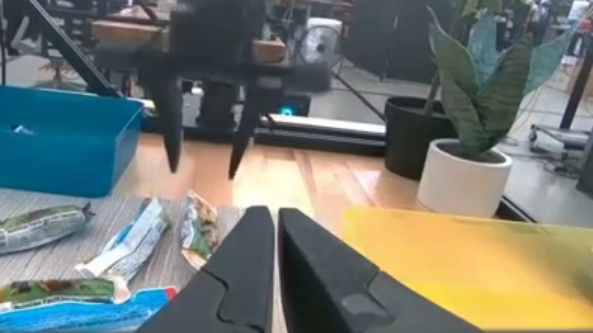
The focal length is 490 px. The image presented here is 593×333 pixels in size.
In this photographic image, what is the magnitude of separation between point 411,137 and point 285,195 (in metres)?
0.211

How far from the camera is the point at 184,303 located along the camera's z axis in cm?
6.3

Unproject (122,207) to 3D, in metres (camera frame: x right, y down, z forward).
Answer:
(-0.182, 0.043, 0.496)

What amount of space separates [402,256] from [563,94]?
4173 mm

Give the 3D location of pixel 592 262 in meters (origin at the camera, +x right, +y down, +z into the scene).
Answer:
(0.262, 0.086, 0.474)

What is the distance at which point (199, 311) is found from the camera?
0.061 m

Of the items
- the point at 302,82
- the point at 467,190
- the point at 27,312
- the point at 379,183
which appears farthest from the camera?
the point at 379,183

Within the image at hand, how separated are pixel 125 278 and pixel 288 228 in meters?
0.317

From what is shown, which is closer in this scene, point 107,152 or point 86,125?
point 107,152

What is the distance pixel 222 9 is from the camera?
0.996 feet

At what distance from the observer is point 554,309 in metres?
0.460

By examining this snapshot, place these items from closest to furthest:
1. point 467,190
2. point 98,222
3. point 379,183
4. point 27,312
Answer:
point 27,312 → point 98,222 → point 467,190 → point 379,183

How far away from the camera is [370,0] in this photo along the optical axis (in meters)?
3.631

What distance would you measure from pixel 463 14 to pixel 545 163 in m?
3.468

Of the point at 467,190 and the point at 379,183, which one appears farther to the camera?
the point at 379,183

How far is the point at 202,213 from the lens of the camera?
47.6 cm

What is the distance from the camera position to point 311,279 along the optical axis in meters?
0.080

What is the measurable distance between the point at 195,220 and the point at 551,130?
12.979 ft

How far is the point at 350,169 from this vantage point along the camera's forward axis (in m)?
0.717

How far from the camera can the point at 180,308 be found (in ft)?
0.204

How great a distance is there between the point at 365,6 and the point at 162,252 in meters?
3.510

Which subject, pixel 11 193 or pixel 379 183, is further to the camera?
pixel 379 183

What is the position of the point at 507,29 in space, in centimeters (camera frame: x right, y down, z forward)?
(24.4, -16.1, 60.1)
